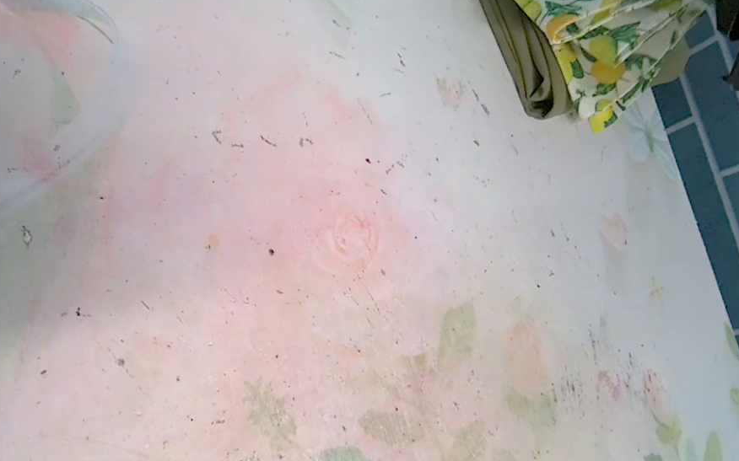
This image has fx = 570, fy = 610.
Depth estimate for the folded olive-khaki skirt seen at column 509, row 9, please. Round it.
Around 46 centimetres.
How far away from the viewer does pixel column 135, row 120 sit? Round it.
26 centimetres or so.
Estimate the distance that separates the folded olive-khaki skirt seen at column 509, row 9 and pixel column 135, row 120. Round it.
The distance is about 31 centimetres.
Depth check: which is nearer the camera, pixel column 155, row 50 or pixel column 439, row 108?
Pixel column 155, row 50 sits closer.
